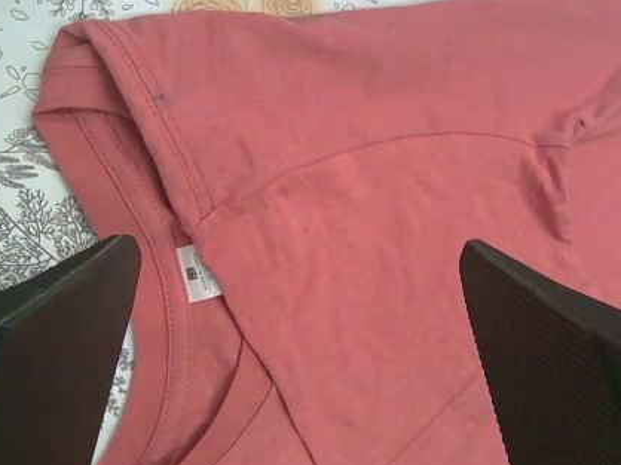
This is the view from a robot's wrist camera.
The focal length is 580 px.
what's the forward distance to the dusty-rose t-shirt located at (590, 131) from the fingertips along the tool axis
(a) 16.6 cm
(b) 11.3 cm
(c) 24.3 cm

(a)

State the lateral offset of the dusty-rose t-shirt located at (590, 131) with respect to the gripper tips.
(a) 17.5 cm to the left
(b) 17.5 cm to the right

(b)

